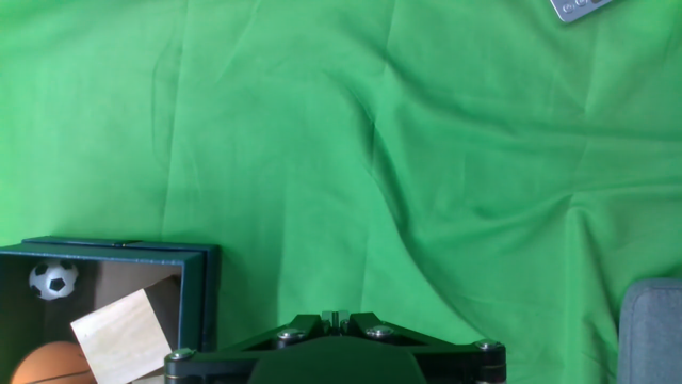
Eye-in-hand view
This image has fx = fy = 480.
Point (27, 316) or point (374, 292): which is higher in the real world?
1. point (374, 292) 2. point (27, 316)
2. point (27, 316)
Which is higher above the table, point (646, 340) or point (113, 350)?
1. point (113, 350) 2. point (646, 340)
1. point (113, 350)
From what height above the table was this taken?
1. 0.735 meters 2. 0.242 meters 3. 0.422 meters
3. 0.422 meters
